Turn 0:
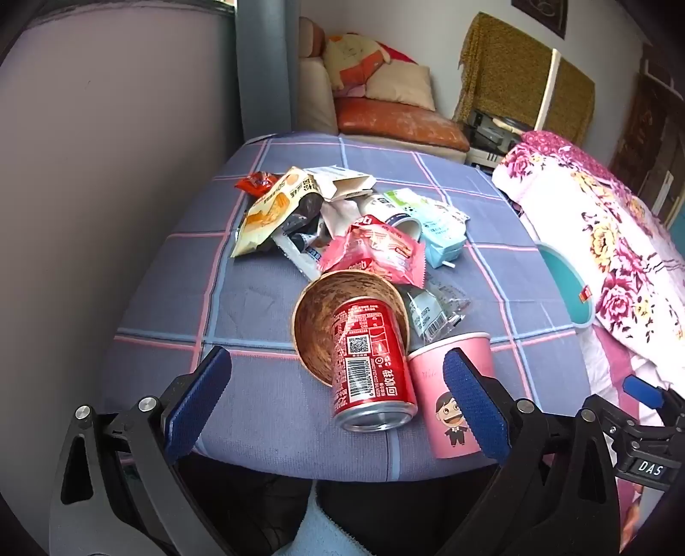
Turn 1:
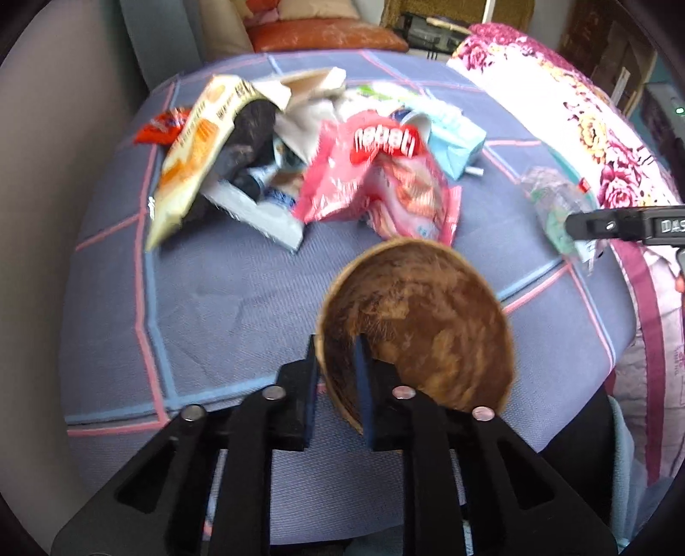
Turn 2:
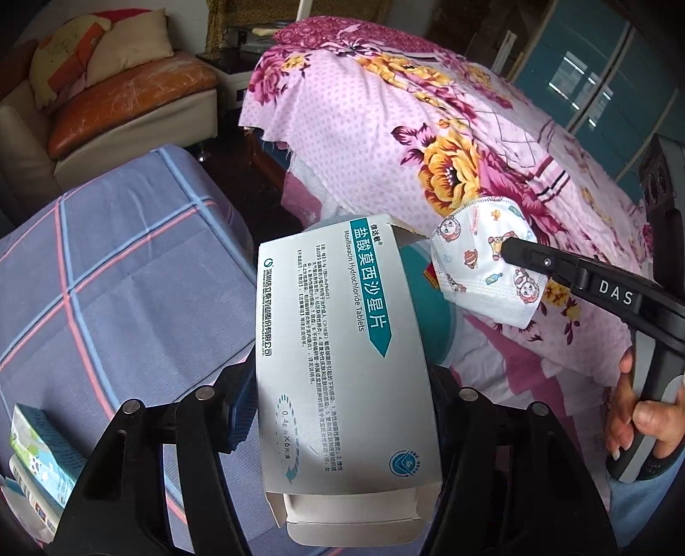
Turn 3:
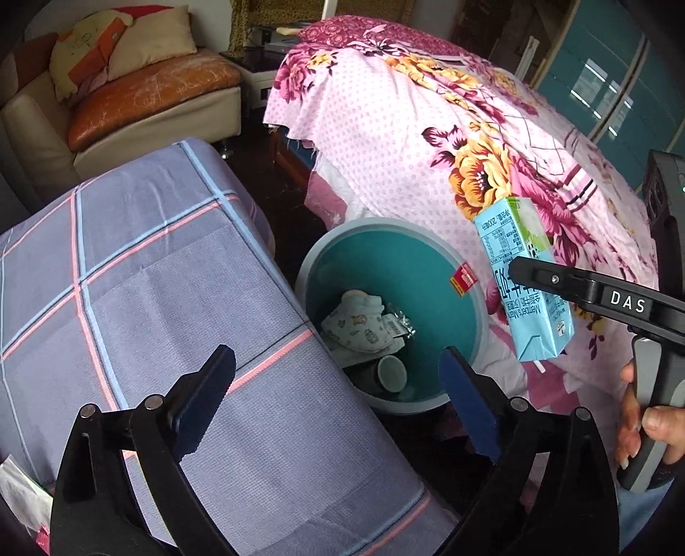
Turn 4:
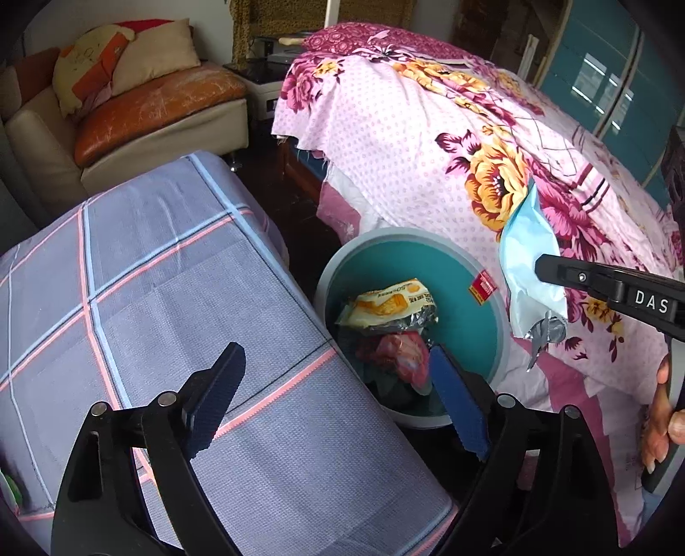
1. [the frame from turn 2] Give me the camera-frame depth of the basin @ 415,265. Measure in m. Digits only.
0.368
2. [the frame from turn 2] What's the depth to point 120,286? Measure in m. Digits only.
0.174
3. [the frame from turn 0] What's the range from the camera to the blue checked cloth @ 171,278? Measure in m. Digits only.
0.269
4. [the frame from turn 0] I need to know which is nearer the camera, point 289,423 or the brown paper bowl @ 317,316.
point 289,423
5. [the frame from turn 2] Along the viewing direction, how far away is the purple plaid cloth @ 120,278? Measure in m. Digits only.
0.177
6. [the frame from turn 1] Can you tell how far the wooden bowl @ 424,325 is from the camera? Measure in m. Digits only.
0.133
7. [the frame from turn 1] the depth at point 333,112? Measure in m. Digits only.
0.165
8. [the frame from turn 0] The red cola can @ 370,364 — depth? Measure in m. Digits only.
0.166
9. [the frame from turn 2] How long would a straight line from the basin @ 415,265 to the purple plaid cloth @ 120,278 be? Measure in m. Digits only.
0.363
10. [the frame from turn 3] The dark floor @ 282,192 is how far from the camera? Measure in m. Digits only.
0.931
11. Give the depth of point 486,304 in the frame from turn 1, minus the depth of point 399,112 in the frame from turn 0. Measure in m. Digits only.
-0.951
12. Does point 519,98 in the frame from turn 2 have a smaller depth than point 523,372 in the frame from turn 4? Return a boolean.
false
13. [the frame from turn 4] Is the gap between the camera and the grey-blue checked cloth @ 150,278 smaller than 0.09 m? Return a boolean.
false
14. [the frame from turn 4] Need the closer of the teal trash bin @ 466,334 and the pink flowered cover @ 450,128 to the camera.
pink flowered cover
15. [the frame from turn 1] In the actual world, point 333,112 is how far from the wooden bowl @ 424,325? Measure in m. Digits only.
0.157
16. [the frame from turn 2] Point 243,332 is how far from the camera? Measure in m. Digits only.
0.187
